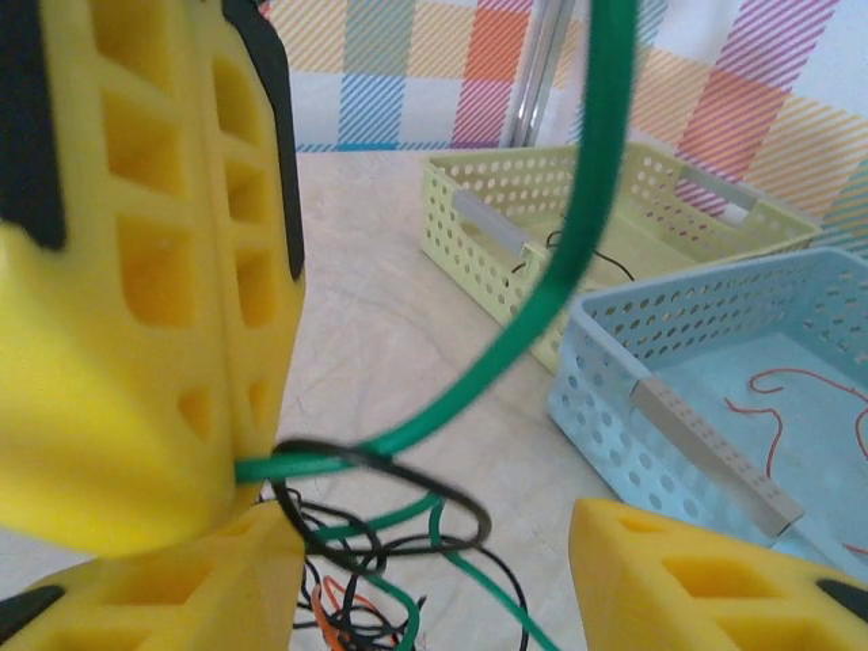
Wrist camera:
In gripper-forward terms, how far away is the blue basket at x=655, y=351 from the tips?
about 257 millimeters
Could you tell me how far to the left or right the grey handle strip at x=769, y=507 is from the fingers?
right: 128 millimeters
Is the blue basket at x=655, y=351 positioned to the left or right of the gripper in this frame?
right
How far ahead of the fingertips is the grey handle strip at x=769, y=507, measured along the gripper's pointing direction?
about 82 millimeters
